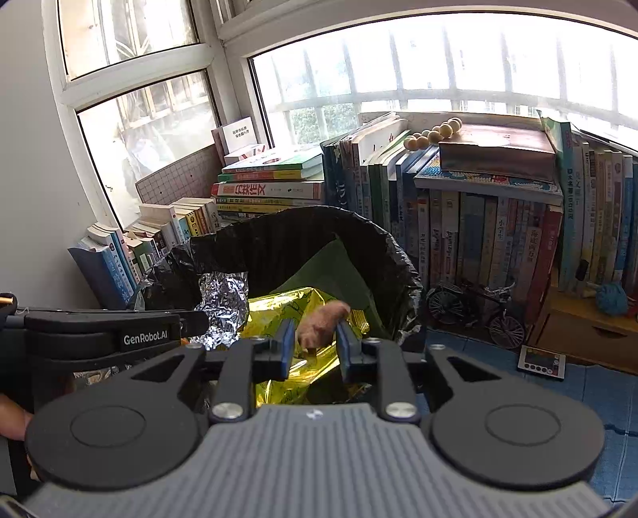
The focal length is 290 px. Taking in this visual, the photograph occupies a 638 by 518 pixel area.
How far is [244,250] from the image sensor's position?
1.246 ft

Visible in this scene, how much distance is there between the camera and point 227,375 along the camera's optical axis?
0.232ft

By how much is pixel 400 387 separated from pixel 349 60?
0.731m

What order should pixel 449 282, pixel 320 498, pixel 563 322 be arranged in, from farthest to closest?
1. pixel 449 282
2. pixel 563 322
3. pixel 320 498

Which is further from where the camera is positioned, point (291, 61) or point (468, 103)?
point (291, 61)

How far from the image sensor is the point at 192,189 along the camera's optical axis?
0.705 metres

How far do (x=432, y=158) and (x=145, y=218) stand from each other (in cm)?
56.7

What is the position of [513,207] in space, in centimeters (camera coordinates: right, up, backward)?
(25.9, 6.0, -32.4)

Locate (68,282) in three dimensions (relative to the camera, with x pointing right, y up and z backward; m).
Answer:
(-0.520, -0.061, -0.462)

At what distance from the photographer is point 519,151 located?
297 millimetres

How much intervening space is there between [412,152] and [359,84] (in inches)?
12.79

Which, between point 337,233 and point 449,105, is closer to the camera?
point 337,233

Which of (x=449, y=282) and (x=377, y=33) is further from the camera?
(x=377, y=33)

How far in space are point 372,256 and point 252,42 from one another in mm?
656

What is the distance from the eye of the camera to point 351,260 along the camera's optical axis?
31.5 centimetres

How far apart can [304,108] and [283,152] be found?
9.79 inches

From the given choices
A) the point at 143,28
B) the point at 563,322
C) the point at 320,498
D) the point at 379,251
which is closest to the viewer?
the point at 320,498

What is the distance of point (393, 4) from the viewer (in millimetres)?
378

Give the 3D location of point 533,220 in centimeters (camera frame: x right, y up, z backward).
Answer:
(28.2, 4.3, -30.8)

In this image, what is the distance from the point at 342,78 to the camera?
640mm

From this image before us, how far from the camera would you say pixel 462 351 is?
403mm

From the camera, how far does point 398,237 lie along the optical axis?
1.483 feet

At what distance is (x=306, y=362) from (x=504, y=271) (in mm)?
320
